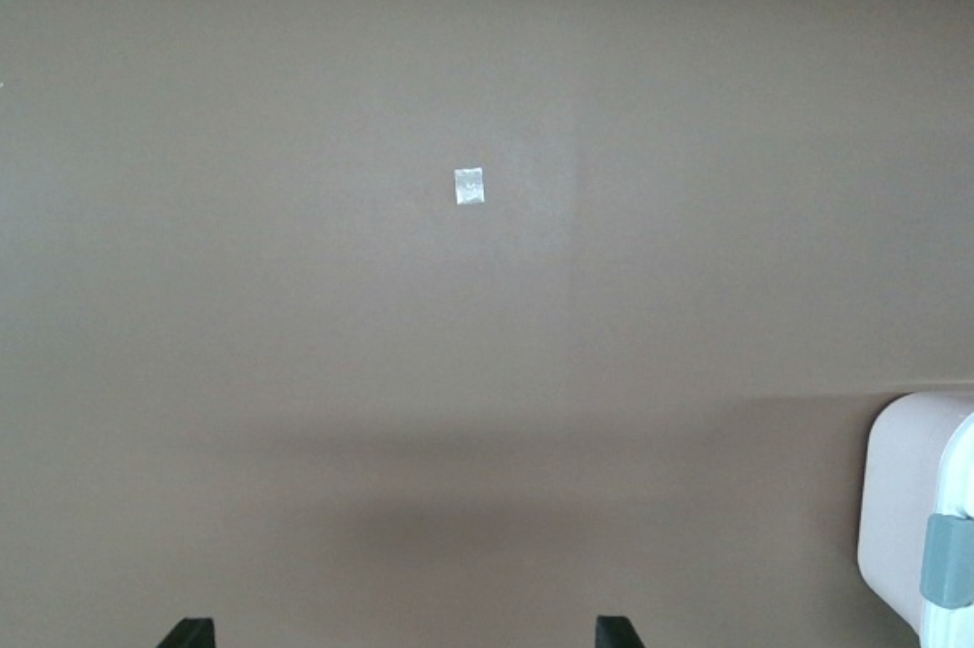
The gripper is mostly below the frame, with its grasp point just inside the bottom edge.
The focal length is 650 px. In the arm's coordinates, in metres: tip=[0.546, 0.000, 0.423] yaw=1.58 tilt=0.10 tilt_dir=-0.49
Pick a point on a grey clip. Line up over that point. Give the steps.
Grey clip: at (949, 535)
Where the gripper would land: (458, 376)
Offset right in the image ~ 0.339 m
Offset up in the image ~ -0.093 m
Image right, in the arm's axes = (cos(yaw), sin(yaw)) = (cos(1.58), sin(1.58)) = (-0.009, 1.000)
Image up, in the arm's axes = (-sin(yaw), cos(yaw)) = (-1.000, -0.009)
Move = offset right * image right + offset up * image up = 0.339 * (-0.009, 1.000) + (-0.093) * (-1.000, -0.009) = (0.090, 0.340) m
New position = tip + move = (0.546, 0.000) + (0.090, 0.340) = (0.636, 0.340) m
Distance to move = sqrt(0.090**2 + 0.340**2) = 0.352 m
Lined up before moving (within 0.02 m)? 0.352 >= 0.02, so no
